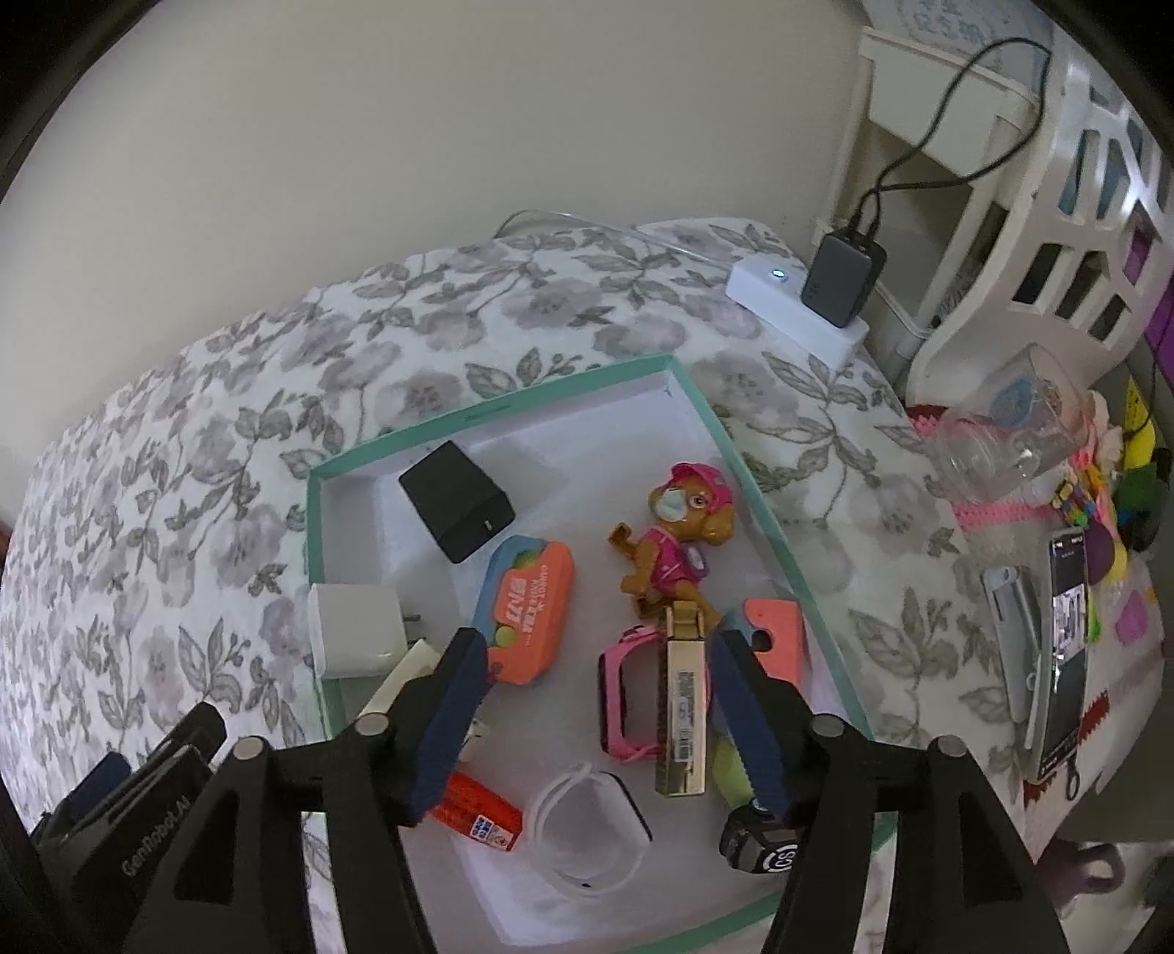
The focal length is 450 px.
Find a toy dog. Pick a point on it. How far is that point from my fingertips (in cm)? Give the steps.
Where the fingertips would meet: pixel (599, 641), depth: about 12.9 cm
Toy dog: pixel (690, 508), depth: about 20.4 cm
Forward = object depth - fingertip depth = 20.4 - 12.9 = 7.5 cm
Right of the fingertips: about 4.3 cm
Down from the fingertips: about -4.1 cm
Total distance = sqrt(forward^2 + right^2 + down^2) = sqrt(7.5^2 + 4.3^2 + (-4.1)^2) = 9.6 cm
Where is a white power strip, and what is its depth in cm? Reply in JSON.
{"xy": [764, 282], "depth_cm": 29.4}
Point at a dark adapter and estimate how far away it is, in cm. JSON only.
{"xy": [845, 269], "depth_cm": 23.4}
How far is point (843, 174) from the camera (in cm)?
33.8
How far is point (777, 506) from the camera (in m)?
0.241
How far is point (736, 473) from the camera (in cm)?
22.7
